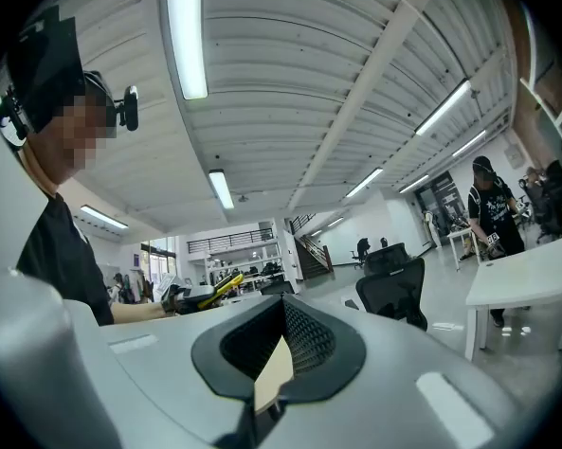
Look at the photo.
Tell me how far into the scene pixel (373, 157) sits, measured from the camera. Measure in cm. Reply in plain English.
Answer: From the viewpoint of this photo, pixel (373, 157) is 273.0 centimetres away.
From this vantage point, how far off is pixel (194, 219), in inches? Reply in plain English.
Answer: In camera coordinates, pixel (194, 219) has a depth of 144.6 inches.
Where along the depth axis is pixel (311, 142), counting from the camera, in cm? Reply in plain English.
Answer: Along the camera's viewing axis, pixel (311, 142) is 209.1 centimetres out.
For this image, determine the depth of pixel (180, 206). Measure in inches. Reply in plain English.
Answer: The distance between the lens and pixel (180, 206) is 114.6 inches.
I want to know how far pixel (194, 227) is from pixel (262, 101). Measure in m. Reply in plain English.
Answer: From pixel (194, 227) to pixel (262, 101) it is 3.792 metres.
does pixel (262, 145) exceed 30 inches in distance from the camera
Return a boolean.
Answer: True
